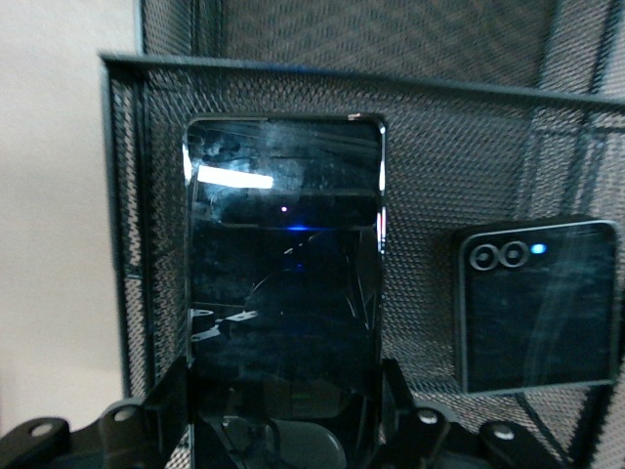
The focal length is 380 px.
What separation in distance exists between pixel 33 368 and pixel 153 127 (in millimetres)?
294

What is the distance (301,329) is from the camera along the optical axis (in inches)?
5.40

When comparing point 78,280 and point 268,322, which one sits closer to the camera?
point 268,322

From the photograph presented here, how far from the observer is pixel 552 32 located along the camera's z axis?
0.273 m

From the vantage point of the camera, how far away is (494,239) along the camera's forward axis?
6.90 inches

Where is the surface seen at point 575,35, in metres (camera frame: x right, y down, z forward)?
(0.172, -0.132, 0.247)

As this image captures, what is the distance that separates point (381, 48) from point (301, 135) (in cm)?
18.6

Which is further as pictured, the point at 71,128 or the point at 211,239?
the point at 71,128

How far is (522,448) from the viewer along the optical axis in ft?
0.313

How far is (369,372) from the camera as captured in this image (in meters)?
0.138

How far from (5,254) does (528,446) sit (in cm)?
37.8

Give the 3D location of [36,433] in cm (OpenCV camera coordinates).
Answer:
(-7.4, 5.3, 10.0)

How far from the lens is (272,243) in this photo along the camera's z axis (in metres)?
0.135

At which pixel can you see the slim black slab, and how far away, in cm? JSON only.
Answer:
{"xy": [283, 293], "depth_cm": 13.6}

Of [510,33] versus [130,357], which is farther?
[510,33]

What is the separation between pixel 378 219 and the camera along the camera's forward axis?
0.134m

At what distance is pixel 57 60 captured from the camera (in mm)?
274

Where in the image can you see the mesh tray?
(429,176)

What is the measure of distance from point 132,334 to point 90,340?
0.192 meters
